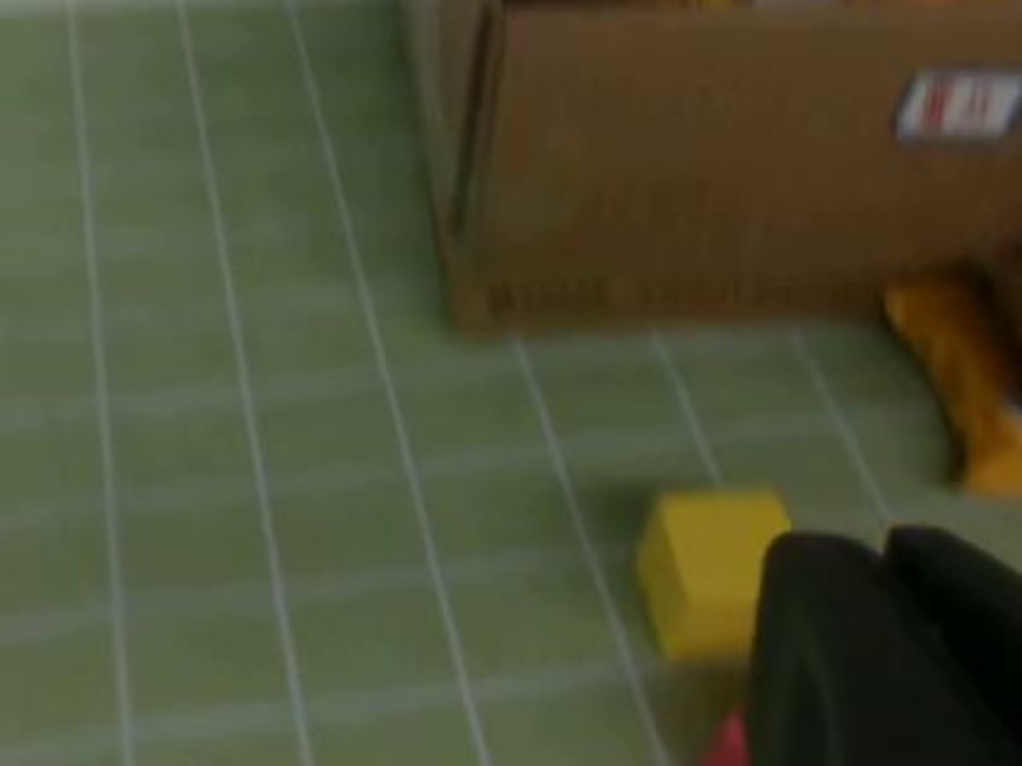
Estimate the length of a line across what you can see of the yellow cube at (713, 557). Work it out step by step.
Physical span ≈ 5.0 cm
Endpoints: (713, 490), (713, 663)
Apparent span = 663 − 490 = 173 px
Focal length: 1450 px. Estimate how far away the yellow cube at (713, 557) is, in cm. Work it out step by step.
Depth = focal length × physical span / apparent span = 1450 × 5.0 / 173 = 41.9 cm
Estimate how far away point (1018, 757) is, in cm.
7.9
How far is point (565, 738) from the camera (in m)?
0.41
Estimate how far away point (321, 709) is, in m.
0.42
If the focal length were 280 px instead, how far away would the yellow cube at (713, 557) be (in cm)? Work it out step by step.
Depth = focal length × physical span / apparent span = 280 × 5.0 / 173 = 8.1 cm
